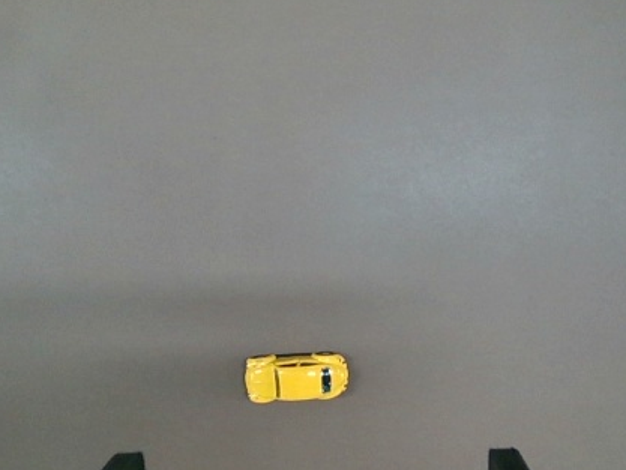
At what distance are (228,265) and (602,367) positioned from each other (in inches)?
16.02

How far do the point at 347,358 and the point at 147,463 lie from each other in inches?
9.70

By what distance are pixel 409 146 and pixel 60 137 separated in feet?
1.210

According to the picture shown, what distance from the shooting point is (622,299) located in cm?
57.7

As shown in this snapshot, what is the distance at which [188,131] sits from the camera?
0.623 m

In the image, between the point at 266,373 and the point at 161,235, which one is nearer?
the point at 266,373

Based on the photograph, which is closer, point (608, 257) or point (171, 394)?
point (608, 257)

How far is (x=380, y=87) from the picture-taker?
599 mm

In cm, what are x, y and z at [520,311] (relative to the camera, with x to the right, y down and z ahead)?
(21.6, 8.0, 58.9)

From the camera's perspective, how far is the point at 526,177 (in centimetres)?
58.5

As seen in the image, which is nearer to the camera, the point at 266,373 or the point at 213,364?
the point at 266,373

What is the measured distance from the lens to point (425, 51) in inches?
23.36

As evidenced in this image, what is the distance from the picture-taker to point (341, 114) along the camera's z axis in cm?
60.4

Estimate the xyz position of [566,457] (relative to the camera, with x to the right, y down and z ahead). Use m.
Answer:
(0.268, 0.235, 0.588)

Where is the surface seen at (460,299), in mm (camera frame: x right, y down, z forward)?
(154, 67, 596)

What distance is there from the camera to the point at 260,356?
2.030 ft

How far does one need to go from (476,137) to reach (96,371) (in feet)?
1.556

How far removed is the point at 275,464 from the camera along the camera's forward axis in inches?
24.52

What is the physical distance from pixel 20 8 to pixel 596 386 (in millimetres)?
727

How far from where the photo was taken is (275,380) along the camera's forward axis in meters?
0.586

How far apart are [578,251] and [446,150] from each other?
172 mm
